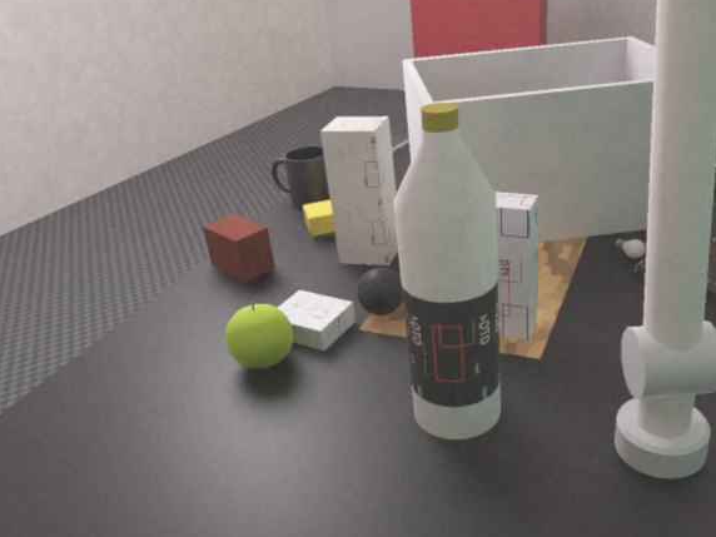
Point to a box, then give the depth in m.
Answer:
(317, 318), 0.824 m

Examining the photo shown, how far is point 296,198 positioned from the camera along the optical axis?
1.192 metres

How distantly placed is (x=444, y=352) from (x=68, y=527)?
0.365m

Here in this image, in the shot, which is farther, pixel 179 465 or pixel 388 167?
pixel 388 167

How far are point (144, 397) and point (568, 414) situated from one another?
1.504 ft

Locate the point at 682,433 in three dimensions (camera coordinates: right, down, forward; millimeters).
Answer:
(281, 143, 568)

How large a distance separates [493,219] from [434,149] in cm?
7.9

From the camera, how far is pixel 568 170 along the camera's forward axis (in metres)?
0.942

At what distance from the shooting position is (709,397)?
0.656 metres

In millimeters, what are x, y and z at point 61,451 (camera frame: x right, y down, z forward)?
(-296, 184, 715)

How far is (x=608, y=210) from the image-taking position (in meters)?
0.973

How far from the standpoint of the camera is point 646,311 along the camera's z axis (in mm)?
543

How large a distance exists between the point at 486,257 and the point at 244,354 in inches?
12.54

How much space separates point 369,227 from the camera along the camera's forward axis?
0.962m

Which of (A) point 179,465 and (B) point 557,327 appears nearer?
(A) point 179,465

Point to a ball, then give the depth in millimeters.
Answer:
[379, 291], 829 millimeters

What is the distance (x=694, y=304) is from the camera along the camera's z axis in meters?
0.516

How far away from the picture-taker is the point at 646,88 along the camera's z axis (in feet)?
2.923

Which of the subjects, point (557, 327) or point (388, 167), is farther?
point (388, 167)
